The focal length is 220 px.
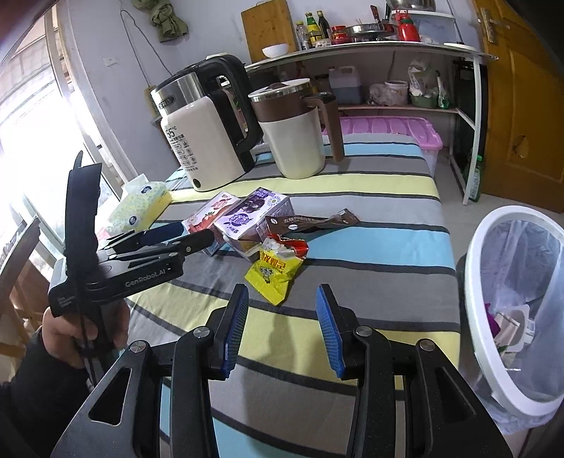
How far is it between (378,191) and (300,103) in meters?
0.14

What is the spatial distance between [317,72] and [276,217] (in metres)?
1.16

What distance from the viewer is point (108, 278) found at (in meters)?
0.11

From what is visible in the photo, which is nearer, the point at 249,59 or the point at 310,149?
the point at 310,149

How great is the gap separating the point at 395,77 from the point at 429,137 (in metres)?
0.51

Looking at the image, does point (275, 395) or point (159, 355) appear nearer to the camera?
point (159, 355)

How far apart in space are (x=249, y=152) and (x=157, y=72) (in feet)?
4.62

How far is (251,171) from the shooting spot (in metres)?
0.38

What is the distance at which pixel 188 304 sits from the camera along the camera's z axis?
206mm

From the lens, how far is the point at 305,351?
0.14 m

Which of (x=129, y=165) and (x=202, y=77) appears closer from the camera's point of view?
(x=202, y=77)

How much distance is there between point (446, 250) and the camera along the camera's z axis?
158 millimetres

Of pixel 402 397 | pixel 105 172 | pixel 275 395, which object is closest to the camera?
pixel 402 397

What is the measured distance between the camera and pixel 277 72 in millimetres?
977

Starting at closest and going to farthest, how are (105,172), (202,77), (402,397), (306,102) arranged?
(402,397)
(306,102)
(202,77)
(105,172)

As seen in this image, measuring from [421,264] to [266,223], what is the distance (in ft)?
0.49

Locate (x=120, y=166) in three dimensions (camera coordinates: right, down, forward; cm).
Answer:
(-100.7, -44.6, 104.1)

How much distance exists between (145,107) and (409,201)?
4.971 ft

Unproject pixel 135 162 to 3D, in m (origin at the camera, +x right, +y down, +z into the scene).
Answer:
(-0.908, -0.467, 1.085)

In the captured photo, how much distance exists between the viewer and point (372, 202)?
23.1 centimetres

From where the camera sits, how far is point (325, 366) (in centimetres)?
13.0

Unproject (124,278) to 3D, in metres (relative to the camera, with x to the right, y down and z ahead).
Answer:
(-0.110, 0.030, 0.122)

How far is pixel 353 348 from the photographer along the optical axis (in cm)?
7.3
